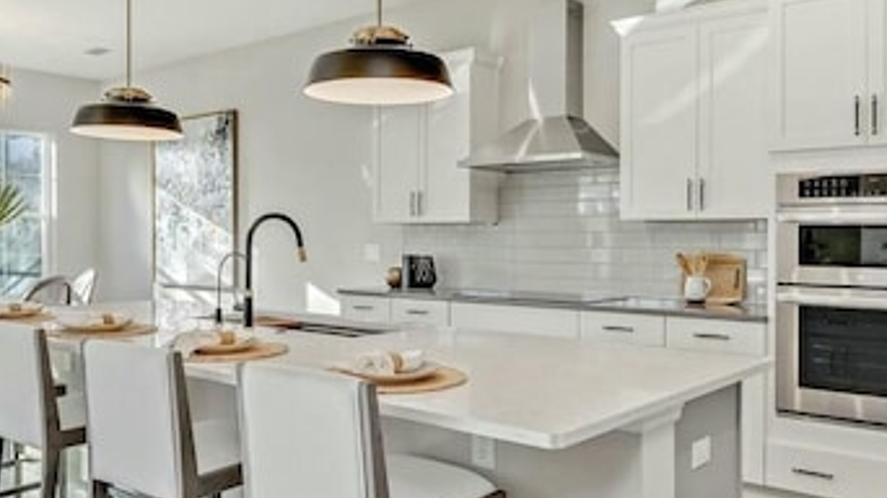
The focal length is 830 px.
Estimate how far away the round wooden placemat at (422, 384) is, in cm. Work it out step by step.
Endpoints: (377, 392), (465, 372)
Actual size: about 21.9 cm
Size in pixels = sqrt((465 - 377)^2 + (392 - 372)^2) = 90 px
Distance = focal length * actual size / size in pixels = 830 * 21.9 / 90 = 202.0 cm
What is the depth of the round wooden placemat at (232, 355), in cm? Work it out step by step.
Endpoints: (189, 358), (287, 347)
Actual size: about 30.5 cm
Size in pixels = sqrt((287 - 189)^2 + (358 - 347)^2) = 99 px
Distance = focal length * actual size / size in pixels = 830 * 30.5 / 99 = 255.7 cm
